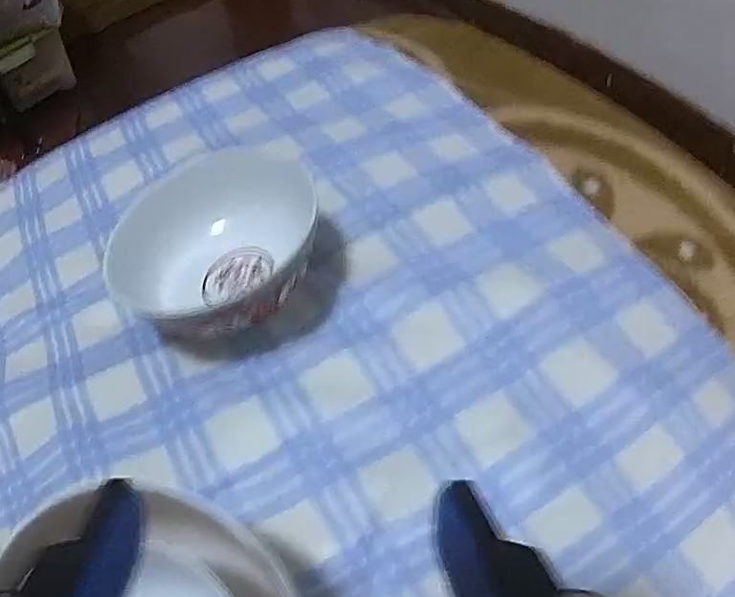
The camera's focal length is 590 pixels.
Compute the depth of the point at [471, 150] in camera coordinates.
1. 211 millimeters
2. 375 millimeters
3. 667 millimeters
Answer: 2. 375 millimeters
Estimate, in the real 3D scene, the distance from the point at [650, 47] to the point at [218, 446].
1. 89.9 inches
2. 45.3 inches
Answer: 2. 45.3 inches
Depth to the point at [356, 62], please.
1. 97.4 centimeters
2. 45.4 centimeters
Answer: 2. 45.4 centimeters
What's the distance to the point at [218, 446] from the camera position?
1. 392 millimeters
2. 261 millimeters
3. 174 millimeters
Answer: 2. 261 millimeters
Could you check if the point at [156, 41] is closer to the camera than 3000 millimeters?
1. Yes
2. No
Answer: 1. Yes
